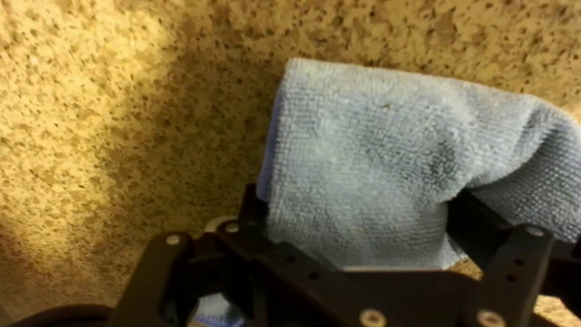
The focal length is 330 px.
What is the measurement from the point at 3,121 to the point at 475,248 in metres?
0.251

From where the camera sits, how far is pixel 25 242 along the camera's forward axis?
0.256 m

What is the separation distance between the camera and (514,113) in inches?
4.79

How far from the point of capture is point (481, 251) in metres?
0.130

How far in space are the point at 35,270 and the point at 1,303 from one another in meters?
0.090

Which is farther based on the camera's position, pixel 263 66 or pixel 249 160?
pixel 249 160

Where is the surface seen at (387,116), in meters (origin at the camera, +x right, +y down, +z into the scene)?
(0.035, -0.018, 0.122)

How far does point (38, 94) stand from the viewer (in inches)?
6.91

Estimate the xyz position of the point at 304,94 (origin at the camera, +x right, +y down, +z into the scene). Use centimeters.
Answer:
(0.4, -2.6, 12.2)

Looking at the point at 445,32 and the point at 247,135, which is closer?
the point at 445,32

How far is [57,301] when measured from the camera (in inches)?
11.89

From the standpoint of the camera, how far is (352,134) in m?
0.126

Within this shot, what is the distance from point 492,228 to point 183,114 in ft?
0.484

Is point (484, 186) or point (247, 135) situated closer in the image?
point (484, 186)

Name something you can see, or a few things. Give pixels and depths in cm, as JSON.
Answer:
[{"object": "blue-gray cloth", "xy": [363, 136], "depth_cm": 12.6}, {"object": "counter", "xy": [90, 104], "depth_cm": 17.5}]

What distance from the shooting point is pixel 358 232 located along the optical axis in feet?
0.459

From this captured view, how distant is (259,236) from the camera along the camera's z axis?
0.110 meters
